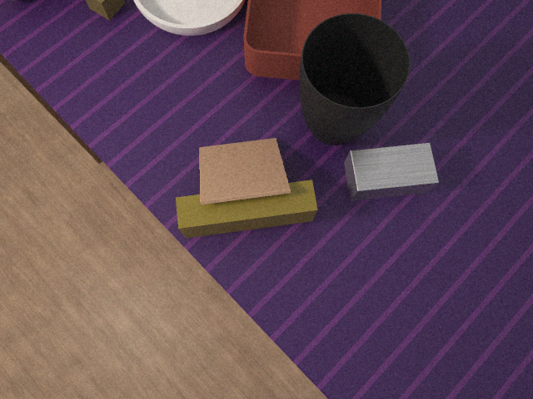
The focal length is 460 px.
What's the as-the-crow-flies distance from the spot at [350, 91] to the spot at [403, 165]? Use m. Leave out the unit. 0.11
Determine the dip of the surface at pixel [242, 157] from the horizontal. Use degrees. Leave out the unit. 36
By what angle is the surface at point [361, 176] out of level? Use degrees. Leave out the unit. 0
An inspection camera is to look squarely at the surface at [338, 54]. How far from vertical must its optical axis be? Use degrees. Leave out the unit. 83
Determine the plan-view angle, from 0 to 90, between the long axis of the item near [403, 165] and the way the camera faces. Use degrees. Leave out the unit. 80
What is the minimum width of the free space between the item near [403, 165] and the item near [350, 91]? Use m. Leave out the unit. 0.01
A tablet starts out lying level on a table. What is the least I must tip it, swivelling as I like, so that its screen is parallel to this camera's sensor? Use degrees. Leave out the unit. 16
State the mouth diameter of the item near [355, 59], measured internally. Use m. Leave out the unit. 0.09
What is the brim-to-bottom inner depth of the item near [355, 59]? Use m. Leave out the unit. 0.12
